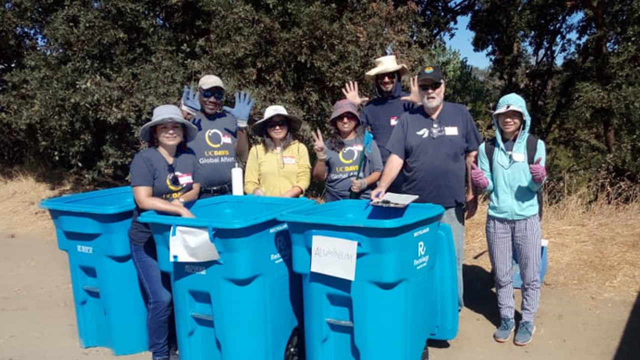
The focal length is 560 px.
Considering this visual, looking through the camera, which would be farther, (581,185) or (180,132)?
(581,185)

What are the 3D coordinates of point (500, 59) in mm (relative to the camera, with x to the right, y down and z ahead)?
(3258, -2174, 10188)

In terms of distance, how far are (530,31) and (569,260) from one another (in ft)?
15.9

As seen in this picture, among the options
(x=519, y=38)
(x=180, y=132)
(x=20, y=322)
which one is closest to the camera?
(x=180, y=132)

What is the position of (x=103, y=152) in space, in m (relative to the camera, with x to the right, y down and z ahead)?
(-3.41, -0.44, 8.90)

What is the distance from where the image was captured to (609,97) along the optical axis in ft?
24.6

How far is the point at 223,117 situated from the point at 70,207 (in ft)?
4.70

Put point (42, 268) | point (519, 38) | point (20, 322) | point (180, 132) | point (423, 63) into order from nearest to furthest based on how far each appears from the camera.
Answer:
point (180, 132) < point (20, 322) < point (42, 268) < point (423, 63) < point (519, 38)

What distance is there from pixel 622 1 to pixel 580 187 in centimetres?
261

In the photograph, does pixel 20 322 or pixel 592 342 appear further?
pixel 20 322

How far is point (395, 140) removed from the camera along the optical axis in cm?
404

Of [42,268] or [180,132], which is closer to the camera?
[180,132]

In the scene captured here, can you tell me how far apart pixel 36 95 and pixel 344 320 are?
21.4 feet

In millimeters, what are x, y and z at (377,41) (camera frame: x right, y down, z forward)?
(740, -1777, 7219)

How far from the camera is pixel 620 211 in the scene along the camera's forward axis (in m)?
7.18

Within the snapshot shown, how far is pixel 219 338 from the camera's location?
3.45m

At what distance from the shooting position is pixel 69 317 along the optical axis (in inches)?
196

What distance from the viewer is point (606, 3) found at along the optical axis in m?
7.80

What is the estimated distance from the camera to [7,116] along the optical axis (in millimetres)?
9469

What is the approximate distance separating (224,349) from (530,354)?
7.01 ft

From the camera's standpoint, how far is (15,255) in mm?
7152

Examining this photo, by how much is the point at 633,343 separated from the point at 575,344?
1.36ft

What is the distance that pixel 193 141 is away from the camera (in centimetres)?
448
